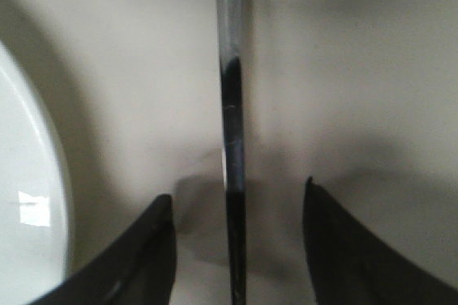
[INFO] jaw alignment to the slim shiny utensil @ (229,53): Left: 0.4 cm, then up: 4.4 cm
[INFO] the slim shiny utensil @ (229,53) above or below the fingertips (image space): Above
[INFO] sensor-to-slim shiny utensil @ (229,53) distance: 12.6 cm
